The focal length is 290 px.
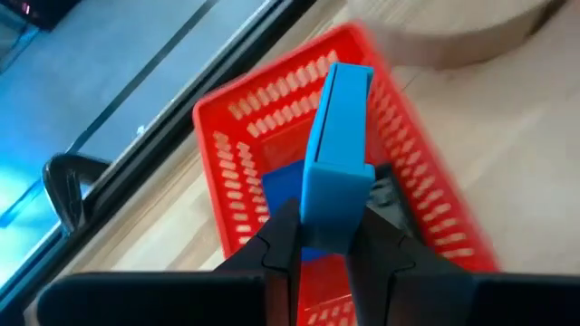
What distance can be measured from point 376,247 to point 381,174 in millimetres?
113

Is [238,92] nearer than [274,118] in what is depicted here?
Yes

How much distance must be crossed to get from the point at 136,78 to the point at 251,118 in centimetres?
180.5

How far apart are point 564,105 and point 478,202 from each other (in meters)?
0.075

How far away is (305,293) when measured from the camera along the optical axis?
184 mm

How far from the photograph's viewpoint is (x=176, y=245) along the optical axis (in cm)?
23.2

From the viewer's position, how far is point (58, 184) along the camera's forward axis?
0.808 ft

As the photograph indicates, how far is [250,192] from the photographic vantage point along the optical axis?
0.638 feet

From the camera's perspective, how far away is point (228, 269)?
6.2 centimetres

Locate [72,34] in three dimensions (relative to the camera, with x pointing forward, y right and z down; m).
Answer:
(2.077, -1.571, -0.934)

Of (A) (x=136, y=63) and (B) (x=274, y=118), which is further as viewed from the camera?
(A) (x=136, y=63)

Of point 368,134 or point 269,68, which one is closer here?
point 269,68

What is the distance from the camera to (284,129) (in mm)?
219

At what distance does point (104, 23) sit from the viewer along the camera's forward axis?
1.981 m

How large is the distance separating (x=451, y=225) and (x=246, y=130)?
140 millimetres

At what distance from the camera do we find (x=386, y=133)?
0.181m

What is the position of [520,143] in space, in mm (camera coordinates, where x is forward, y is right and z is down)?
(171, 135, -13)

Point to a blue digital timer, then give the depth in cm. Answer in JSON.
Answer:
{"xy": [337, 155], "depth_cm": 7.5}
